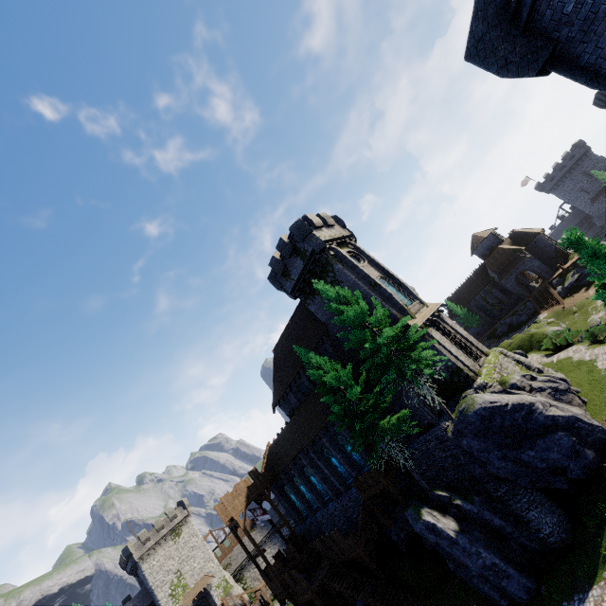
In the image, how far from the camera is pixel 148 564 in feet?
167

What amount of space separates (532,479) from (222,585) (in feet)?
195

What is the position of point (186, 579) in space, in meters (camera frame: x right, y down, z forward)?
(-19.89, 46.94, 51.53)

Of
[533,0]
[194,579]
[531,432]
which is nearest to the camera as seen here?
[533,0]

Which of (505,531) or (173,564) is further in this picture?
(173,564)

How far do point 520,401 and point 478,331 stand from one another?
44945 millimetres

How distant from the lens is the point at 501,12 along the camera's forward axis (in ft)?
23.0

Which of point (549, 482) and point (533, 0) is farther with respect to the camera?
point (549, 482)

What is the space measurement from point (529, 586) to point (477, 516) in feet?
11.5

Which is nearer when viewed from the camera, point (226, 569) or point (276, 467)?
point (276, 467)

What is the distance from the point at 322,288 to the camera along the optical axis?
22.2m

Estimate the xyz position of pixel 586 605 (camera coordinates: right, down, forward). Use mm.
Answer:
(12928, 13791, 13812)

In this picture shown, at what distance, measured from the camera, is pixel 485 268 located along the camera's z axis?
5781 centimetres

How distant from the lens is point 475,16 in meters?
7.33

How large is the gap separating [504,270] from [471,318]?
1093 cm

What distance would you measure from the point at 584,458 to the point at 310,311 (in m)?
23.3

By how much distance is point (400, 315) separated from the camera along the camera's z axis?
82.9 ft

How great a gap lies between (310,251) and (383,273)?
7.52 m

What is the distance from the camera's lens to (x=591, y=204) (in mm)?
68875

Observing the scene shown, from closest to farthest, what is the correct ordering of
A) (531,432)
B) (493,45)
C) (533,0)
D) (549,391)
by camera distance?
(533,0), (493,45), (531,432), (549,391)

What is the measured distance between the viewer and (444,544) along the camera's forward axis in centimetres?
1822

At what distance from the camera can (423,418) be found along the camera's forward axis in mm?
22703

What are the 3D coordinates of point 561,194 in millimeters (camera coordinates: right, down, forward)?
(60940, -25606, 71562)
